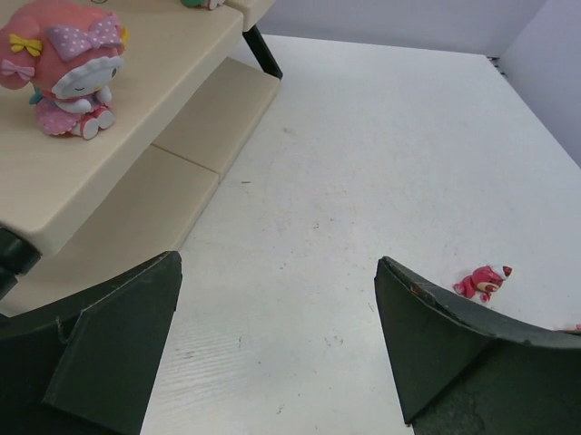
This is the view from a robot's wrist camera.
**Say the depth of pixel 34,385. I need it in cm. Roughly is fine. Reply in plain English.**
In this image, the depth of pixel 34,385 is roughly 6 centimeters.

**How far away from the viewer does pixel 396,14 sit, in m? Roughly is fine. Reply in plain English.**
The depth of pixel 396,14 is 0.76 meters.

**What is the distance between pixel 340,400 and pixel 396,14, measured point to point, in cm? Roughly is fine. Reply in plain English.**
From pixel 340,400 to pixel 396,14 it is 77 centimeters.

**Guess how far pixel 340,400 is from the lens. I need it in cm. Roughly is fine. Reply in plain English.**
The estimated depth of pixel 340,400 from the camera is 37 centimeters.

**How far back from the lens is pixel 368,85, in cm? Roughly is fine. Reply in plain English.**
The z-distance from the camera to pixel 368,85 is 69 centimeters.

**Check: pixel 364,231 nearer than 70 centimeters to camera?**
Yes.

